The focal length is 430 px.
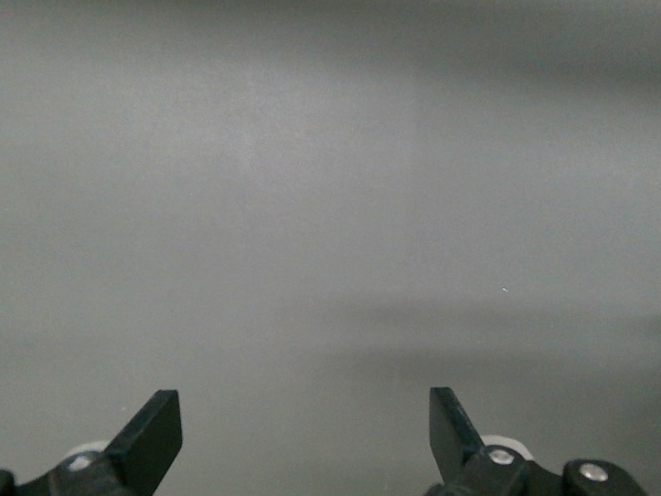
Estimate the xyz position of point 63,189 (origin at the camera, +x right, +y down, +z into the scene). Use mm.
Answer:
(-353, -77, 564)

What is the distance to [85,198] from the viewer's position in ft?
1.85

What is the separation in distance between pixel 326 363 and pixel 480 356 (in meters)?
0.21

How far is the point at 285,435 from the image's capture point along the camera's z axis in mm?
599

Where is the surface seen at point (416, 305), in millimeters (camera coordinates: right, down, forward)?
(116, 77, 573)

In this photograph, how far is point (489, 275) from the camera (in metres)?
0.57

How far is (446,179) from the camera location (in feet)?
1.81

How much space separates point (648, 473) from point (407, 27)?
69.5 centimetres

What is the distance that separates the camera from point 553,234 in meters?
0.56

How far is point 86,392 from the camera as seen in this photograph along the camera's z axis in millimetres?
598

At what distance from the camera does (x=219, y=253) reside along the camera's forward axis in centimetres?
57.0

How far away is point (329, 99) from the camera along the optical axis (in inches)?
21.42

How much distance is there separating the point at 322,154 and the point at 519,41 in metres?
0.28

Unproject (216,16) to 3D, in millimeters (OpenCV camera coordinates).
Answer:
(-142, -289, 535)

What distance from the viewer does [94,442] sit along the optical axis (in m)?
0.61

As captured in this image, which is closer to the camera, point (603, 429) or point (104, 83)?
point (104, 83)

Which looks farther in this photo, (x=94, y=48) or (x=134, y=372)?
(x=134, y=372)

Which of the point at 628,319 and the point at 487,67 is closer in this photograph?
the point at 487,67

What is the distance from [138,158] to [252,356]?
0.30m

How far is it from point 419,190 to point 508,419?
0.34 m

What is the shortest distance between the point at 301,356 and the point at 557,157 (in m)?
0.43
